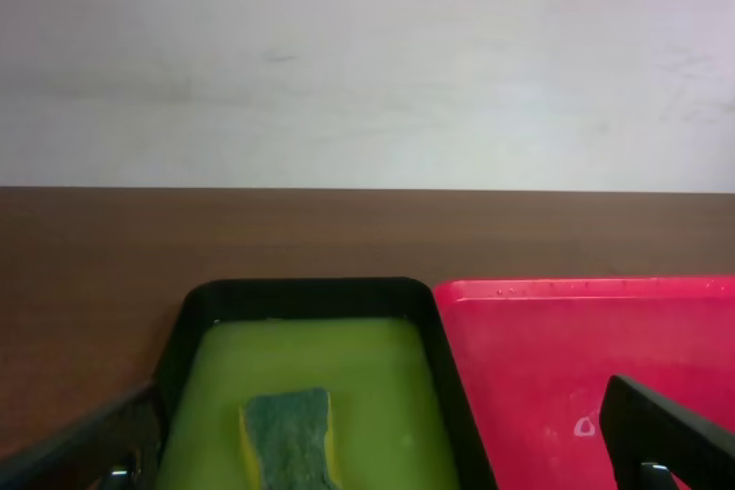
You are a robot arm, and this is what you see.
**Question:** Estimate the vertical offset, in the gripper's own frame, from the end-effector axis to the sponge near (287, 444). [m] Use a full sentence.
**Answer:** The gripper's vertical error to the sponge near (287, 444), expressed in its own frame, is 0.132 meters down.

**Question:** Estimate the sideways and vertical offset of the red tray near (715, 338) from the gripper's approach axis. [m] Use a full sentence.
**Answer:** To center the red tray near (715, 338) on the tool axis, the gripper moves 0.289 meters to the right and 0.171 meters down.

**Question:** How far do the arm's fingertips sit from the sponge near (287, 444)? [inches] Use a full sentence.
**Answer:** The sponge near (287, 444) is located 6.8 inches from the end effector's fingertips.

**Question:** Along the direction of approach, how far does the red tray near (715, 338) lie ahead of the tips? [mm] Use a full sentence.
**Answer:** The axial distance from the jaws to the red tray near (715, 338) is 241 millimeters.

